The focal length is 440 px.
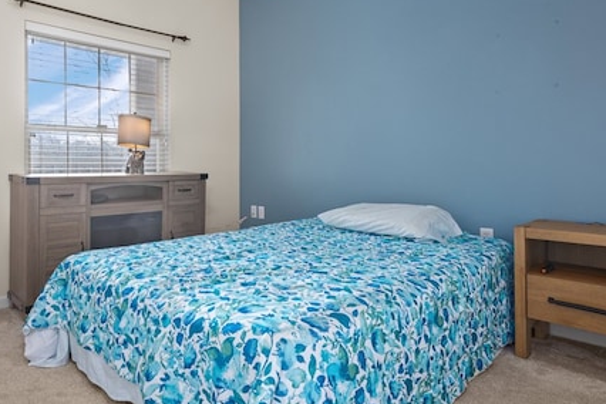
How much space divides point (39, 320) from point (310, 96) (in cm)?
255

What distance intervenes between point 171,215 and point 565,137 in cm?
252

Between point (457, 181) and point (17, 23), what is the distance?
3056mm

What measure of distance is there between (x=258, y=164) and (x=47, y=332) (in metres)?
2.43

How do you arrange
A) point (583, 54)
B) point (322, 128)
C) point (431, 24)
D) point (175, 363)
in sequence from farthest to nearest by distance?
point (322, 128)
point (431, 24)
point (583, 54)
point (175, 363)

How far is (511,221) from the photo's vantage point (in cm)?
274

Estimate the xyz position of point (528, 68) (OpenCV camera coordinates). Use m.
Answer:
(1.26, -0.76, 2.60)

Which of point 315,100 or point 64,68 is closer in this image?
point 64,68

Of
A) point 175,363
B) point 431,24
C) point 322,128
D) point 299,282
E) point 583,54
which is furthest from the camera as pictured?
point 322,128

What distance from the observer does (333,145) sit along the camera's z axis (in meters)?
3.52

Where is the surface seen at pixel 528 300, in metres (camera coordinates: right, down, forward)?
(1.05, 0.46, 2.26)

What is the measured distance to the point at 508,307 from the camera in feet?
7.89

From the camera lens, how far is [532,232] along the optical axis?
2237 millimetres

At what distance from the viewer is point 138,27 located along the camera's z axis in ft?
11.0

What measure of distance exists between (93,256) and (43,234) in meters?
0.86

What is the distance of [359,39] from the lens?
3310mm

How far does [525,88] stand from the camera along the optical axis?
103 inches

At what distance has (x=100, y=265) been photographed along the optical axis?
1.82 metres

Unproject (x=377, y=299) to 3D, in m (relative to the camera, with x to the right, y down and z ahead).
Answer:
(0.24, 0.31, 1.51)

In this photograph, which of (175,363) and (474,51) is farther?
(474,51)

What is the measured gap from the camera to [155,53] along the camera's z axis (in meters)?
3.48

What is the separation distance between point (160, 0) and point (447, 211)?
9.12 ft
